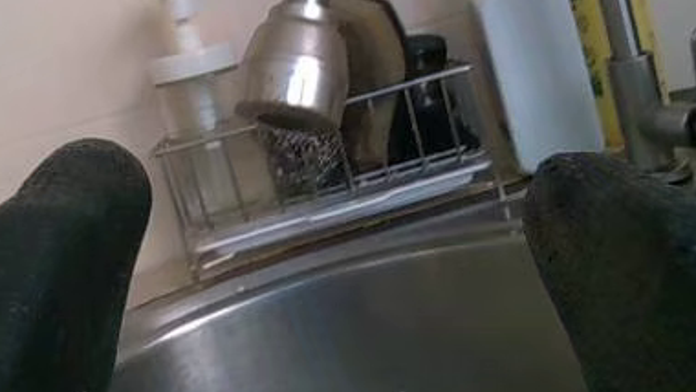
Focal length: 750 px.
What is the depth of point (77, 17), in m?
0.509
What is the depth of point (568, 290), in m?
0.092
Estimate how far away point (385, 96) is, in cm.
44.4
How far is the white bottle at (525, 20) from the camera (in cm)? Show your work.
Real size ≈ 5.3 cm
Endpoints: (484, 33), (570, 8)
Size in the image = √((570 − 484)² + (33 − 8)²) = 90 px
Distance = focal length × real size / size in the image = 750 × 5.3 / 90 = 44.2 cm
